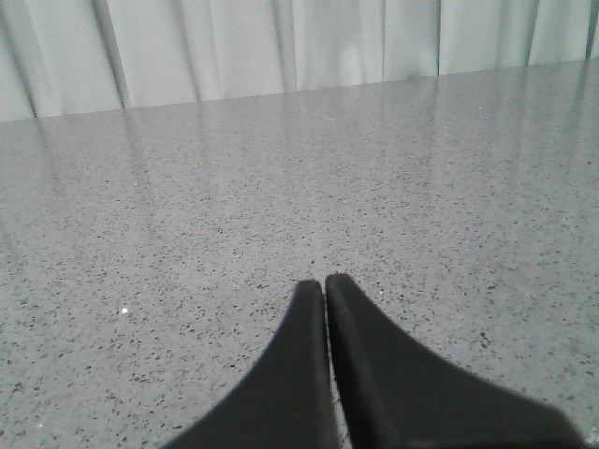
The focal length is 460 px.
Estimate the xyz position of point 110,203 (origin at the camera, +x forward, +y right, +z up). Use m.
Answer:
(0.412, -0.158, -0.001)

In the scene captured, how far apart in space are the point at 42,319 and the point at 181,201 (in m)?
0.156

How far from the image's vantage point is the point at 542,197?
0.354 metres

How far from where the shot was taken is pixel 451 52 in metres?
0.740

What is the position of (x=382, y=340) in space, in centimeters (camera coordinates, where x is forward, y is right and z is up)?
(8.1, 1.6, -2.4)

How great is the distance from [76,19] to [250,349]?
1.965 ft

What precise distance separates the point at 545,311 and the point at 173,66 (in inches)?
24.04

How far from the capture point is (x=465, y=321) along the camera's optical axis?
24.2cm

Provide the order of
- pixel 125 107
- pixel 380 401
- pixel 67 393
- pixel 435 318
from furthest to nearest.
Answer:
pixel 125 107 → pixel 435 318 → pixel 67 393 → pixel 380 401

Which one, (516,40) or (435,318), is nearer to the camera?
(435,318)

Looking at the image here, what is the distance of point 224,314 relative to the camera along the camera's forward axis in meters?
0.261

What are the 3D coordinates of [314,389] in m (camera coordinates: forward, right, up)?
(0.067, 0.004, -0.027)

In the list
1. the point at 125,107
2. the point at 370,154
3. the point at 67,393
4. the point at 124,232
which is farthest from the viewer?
the point at 125,107

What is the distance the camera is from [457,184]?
1.270 feet

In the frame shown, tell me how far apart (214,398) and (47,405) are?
7.8 cm

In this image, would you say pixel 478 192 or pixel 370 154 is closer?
pixel 478 192

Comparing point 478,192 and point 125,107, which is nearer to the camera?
point 478,192

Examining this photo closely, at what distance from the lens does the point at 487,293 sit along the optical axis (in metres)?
0.260

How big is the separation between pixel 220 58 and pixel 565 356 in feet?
1.993

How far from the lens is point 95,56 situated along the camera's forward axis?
0.680 metres

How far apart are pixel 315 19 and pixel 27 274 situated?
0.540m

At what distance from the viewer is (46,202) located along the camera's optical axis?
424 mm

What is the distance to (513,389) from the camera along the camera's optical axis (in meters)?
0.203
